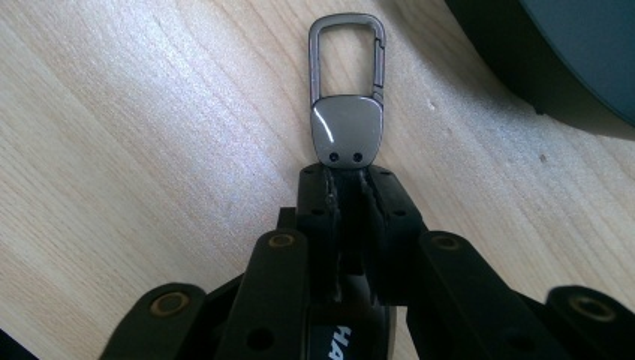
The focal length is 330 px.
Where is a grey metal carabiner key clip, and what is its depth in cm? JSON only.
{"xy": [346, 116], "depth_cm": 7.8}
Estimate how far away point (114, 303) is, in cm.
12.1
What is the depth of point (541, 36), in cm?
6.7
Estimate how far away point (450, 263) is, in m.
0.064
